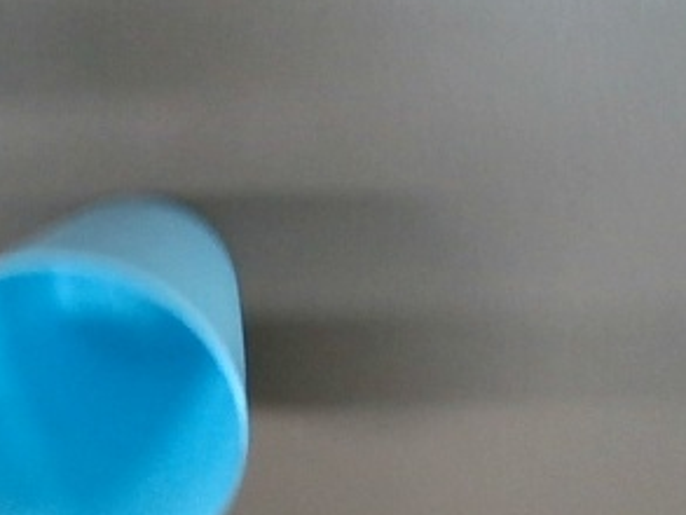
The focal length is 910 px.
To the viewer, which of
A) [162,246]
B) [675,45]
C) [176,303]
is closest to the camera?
[176,303]

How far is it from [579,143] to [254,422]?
0.128m

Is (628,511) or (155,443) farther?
(628,511)

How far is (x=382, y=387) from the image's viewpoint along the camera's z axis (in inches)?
11.02

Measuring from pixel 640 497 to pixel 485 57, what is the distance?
0.149m

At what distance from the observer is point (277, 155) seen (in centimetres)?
25.6

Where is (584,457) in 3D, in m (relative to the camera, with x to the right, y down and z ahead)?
(0.075, 0.063, 0.289)

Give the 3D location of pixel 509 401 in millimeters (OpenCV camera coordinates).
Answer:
(51, 44, 282)

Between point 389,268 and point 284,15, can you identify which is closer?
point 284,15

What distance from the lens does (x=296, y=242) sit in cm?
26.4

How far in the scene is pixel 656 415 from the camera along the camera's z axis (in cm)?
28.4

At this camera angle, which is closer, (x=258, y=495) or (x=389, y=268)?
(x=389, y=268)

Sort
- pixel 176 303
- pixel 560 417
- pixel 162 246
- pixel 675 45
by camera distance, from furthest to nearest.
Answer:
pixel 560 417 > pixel 675 45 > pixel 162 246 > pixel 176 303

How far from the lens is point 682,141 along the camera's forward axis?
0.256 meters

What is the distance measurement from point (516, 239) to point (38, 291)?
0.140 meters

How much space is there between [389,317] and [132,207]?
0.082 meters

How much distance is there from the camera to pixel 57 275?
0.265 m

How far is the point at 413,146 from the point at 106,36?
90mm

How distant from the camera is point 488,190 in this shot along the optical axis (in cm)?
26.0

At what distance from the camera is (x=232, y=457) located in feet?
0.684

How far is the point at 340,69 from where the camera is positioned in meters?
0.248

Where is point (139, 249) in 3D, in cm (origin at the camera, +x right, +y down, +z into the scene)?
(-4.9, -0.2, 21.3)

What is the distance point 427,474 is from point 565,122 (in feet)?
0.385
